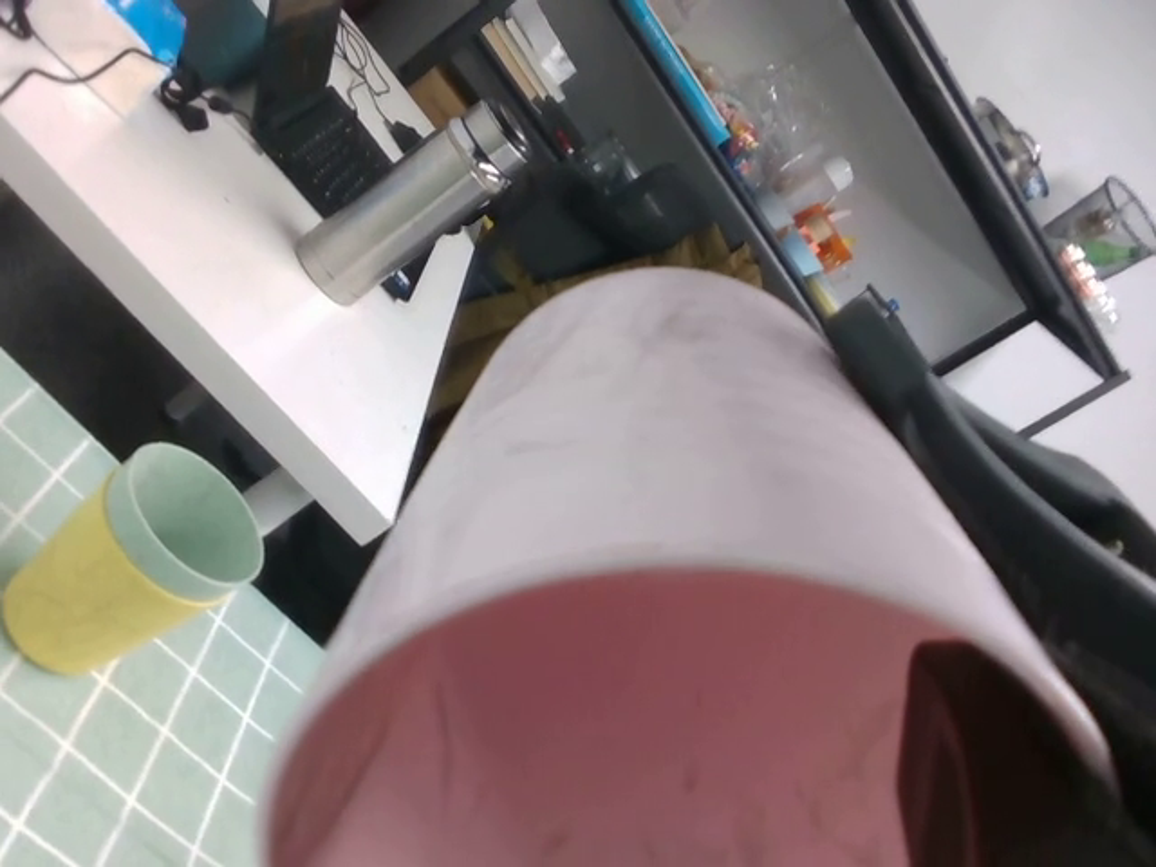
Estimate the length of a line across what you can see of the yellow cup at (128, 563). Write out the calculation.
Actual size ≈ 6.8 cm
Edges: (80, 504), (179, 624)
Size in pixels = √((179 − 80)² + (624 − 504)²) = 156 px
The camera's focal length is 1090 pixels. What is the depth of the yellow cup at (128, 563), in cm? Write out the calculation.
Distance = focal length × actual size / size in pixels = 1090 × 6.8 / 156 = 47.5 cm
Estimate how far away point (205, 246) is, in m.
0.90
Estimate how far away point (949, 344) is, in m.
2.93
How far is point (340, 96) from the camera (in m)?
1.43
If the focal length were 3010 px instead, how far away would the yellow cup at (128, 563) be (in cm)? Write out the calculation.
Distance = focal length × actual size / size in pixels = 3010 × 6.8 / 156 = 131.2 cm
